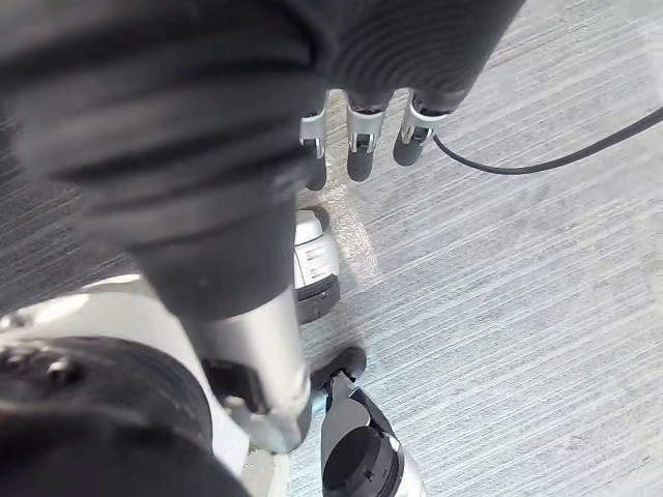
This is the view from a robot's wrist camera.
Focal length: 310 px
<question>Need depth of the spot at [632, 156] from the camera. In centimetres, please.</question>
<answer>I'd estimate 62.4 cm.</answer>
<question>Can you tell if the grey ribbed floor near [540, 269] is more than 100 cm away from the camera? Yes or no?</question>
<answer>no</answer>
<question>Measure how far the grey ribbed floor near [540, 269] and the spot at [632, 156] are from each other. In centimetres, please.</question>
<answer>My estimate is 29.2 cm.</answer>
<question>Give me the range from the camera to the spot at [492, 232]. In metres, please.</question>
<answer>The depth is 0.630 m.</answer>
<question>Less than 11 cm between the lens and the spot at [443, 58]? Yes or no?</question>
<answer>yes</answer>
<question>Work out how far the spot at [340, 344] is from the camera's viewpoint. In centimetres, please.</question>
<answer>The depth is 64.7 cm.</answer>
